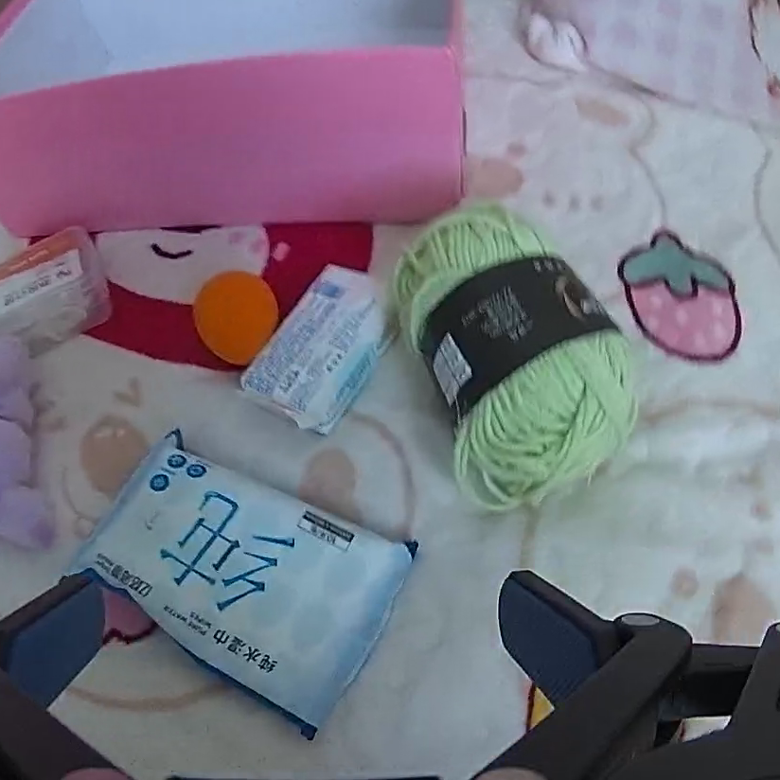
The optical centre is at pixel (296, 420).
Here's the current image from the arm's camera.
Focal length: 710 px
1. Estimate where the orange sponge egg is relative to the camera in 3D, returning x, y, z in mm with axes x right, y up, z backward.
(-31, 50, -321)
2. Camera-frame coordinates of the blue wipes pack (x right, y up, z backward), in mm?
(-23, -57, -264)
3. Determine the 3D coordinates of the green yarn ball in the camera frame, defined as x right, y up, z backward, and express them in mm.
(79, 27, -237)
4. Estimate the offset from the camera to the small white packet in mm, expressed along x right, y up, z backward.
(6, 32, -309)
